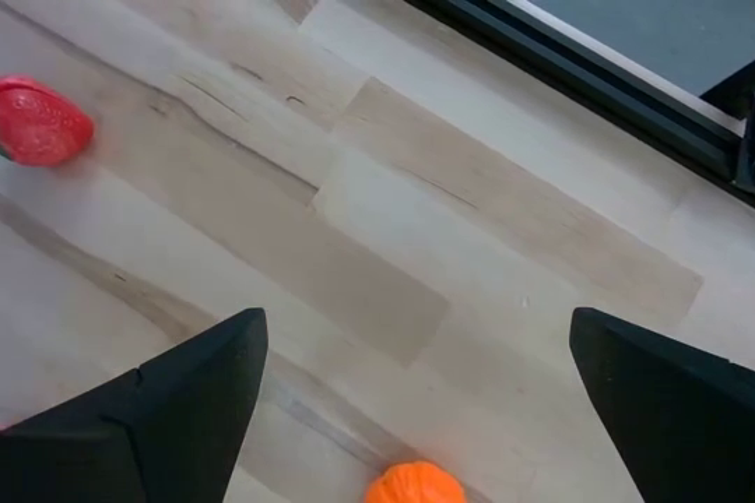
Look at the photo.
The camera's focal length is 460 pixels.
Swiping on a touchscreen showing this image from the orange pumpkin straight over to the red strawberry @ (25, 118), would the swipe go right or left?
Left.
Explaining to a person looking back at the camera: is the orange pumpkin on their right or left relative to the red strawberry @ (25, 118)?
Left.
